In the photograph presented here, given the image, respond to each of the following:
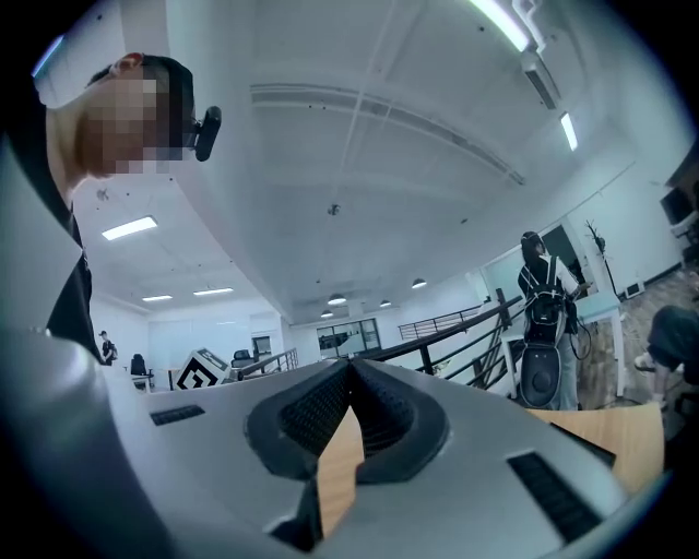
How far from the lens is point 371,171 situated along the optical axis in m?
2.441

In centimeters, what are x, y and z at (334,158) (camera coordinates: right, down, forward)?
(-22.9, -173.5, 210.9)

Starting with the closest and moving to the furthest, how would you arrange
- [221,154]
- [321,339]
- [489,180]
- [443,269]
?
[221,154] < [489,180] < [443,269] < [321,339]

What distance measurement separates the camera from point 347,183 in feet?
8.520

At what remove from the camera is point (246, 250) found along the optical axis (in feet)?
5.268

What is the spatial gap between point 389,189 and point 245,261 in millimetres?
2704

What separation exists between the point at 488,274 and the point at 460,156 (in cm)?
480.7

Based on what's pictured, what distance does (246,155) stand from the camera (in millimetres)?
1651

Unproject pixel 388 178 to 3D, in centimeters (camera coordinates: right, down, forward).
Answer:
(66.5, -174.1, 261.6)

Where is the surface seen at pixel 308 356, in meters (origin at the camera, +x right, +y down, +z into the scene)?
(-1.813, 3.429, 6.653)

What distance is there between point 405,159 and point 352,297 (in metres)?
5.525

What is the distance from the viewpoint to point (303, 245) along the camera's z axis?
3944mm

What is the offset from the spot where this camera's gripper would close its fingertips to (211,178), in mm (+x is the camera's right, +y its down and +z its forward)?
(-896, -697, 681)

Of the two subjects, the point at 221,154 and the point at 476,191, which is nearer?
the point at 221,154

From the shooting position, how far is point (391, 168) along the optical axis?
2432 millimetres

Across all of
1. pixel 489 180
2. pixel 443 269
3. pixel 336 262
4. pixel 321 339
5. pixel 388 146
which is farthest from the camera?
pixel 321 339

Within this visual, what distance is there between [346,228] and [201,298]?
562.9 cm

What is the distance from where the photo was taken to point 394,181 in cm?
269.9

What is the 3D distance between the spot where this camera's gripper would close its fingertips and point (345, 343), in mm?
7566

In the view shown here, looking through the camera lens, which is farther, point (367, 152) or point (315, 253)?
point (315, 253)

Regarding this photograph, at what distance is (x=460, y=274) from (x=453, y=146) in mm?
4895

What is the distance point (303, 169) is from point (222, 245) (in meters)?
1.617

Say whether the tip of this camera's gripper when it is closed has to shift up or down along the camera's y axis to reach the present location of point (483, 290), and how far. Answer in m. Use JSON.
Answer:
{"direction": "down", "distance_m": 0.444}

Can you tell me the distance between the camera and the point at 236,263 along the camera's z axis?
1741mm

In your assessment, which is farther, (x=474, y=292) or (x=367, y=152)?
(x=474, y=292)

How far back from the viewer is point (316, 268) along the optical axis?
504.0 centimetres

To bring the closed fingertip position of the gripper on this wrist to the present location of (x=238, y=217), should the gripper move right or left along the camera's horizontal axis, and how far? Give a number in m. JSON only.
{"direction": "left", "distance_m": 1.119}
